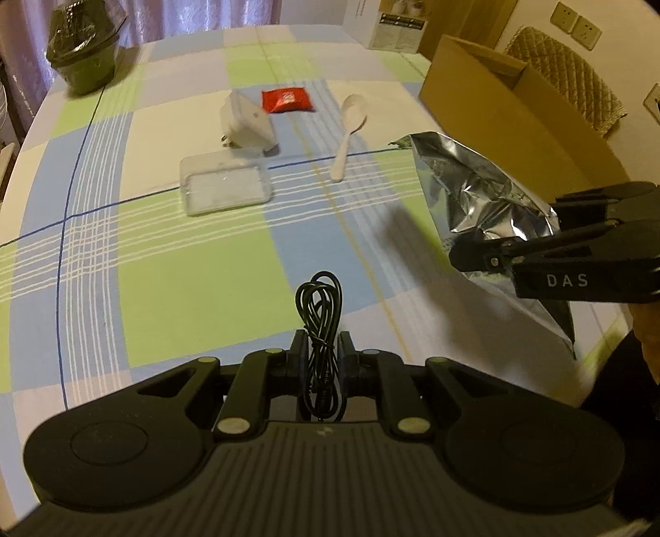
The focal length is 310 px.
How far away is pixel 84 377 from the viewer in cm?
18.4

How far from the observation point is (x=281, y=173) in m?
0.317

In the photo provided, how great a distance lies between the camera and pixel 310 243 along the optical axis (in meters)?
0.281

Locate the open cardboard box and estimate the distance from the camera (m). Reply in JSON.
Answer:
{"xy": [495, 103], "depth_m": 0.299}

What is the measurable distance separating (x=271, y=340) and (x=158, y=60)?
1.721ft

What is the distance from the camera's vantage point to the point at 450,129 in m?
0.400

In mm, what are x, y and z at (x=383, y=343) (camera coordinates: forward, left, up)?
(246, -47, -65)

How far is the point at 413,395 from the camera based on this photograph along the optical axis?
7.3cm

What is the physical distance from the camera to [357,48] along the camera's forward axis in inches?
20.31

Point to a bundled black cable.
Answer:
(320,306)

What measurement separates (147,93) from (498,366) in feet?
1.860

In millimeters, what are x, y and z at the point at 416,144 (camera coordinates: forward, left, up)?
(173, -55, 73)

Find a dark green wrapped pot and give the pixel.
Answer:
(85,54)

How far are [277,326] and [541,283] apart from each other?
188 mm

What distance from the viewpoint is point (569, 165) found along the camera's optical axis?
0.226 meters

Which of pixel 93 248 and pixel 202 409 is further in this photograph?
pixel 93 248

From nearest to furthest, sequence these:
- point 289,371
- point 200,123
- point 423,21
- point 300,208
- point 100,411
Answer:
point 100,411 → point 289,371 → point 300,208 → point 200,123 → point 423,21

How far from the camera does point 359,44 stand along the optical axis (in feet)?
1.740

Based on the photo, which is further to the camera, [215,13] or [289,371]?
[215,13]

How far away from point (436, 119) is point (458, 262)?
1.094ft
